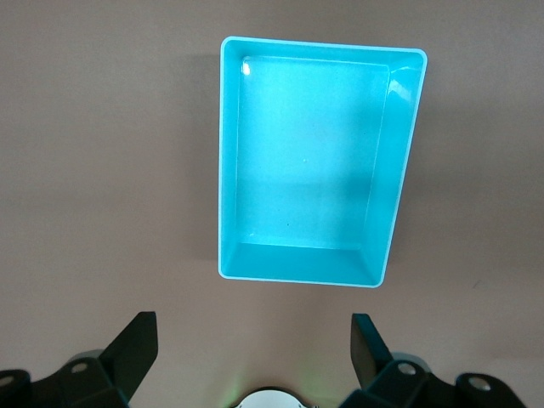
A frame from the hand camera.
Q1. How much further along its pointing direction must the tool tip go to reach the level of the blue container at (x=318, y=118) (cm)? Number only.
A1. 35.4

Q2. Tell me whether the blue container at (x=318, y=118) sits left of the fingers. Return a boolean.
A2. false

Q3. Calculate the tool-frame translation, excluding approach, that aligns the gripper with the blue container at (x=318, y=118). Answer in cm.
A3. right 7.6, up 16.8

